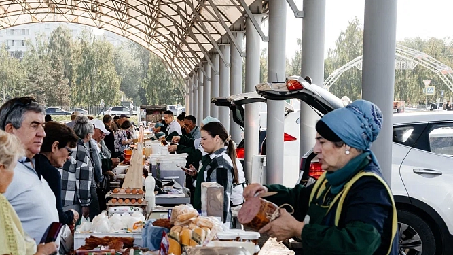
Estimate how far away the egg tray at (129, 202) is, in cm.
530.1
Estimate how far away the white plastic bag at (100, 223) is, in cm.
404.7
